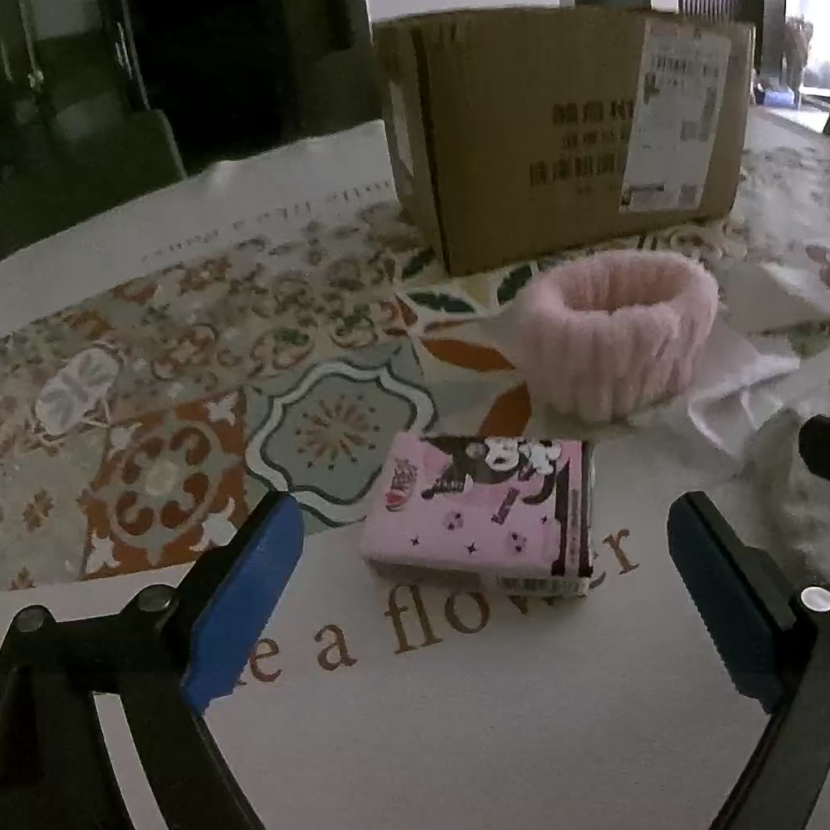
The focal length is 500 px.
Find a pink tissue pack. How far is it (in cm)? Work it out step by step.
Position in the image: (482, 511)
Endpoints: (370, 508), (591, 518)
Apparent span = √((591 - 370)² + (518 - 508)²) = 221 px
Physical span ≈ 7.0 cm
Distance = focal length × physical span / apparent span = 500 × 7.0 / 221 = 15.8 cm
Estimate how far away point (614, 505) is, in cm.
17.6
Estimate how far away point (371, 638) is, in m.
0.14
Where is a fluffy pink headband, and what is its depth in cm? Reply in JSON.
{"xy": [616, 337], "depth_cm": 17.4}
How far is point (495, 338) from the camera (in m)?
0.25
